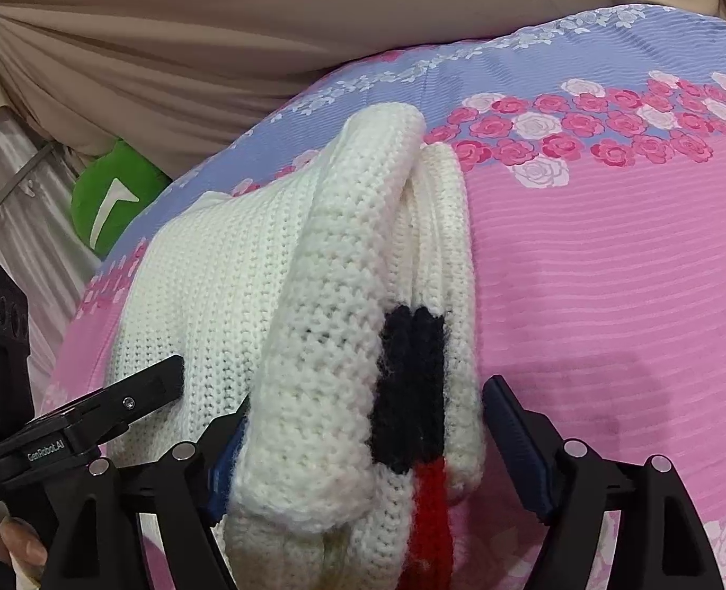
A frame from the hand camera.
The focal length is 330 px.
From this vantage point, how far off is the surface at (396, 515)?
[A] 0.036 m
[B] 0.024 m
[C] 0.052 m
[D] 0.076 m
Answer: D
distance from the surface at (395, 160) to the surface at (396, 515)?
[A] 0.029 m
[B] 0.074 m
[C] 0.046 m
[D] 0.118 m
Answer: D
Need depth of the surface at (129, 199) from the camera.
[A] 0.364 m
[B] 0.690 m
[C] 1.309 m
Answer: B
